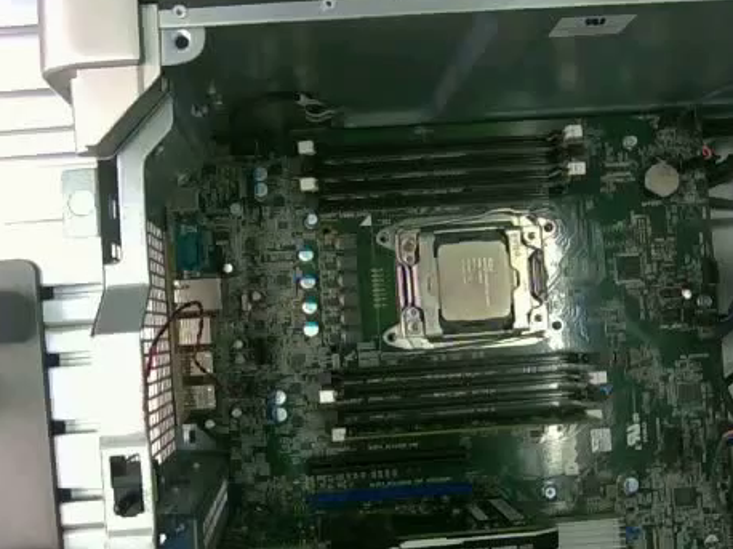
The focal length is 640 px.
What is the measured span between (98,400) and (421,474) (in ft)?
0.68

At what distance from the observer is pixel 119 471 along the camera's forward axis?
0.20 m

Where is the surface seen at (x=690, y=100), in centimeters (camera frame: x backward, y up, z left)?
(-37.4, 9.8, -18.1)

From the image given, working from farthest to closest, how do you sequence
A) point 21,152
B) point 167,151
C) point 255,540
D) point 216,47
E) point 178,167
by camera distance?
point 21,152, point 255,540, point 178,167, point 167,151, point 216,47

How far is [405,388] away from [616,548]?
14.7cm

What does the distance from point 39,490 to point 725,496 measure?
0.39 metres

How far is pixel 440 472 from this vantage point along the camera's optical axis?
35.4 cm

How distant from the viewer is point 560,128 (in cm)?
37.3

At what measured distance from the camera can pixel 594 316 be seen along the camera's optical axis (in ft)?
1.22

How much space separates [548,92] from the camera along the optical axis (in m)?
0.34

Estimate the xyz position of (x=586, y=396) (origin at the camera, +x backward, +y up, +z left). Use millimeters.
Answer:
(-358, -68, -121)

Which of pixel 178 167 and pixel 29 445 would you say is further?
pixel 29 445

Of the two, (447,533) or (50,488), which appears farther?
(50,488)

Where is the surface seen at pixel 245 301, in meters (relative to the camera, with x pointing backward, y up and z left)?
(-0.350, -0.015, 0.067)

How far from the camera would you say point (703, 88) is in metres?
0.35

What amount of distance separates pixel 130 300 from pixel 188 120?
0.09 metres

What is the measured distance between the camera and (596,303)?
371 millimetres

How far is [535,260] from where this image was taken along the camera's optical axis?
36.5 centimetres

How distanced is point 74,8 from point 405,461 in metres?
0.27

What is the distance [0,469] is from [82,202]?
8.55 inches

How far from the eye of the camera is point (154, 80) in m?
0.21

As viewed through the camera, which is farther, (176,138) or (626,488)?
(626,488)

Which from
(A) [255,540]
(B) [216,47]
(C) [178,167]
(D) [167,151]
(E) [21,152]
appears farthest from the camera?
(E) [21,152]
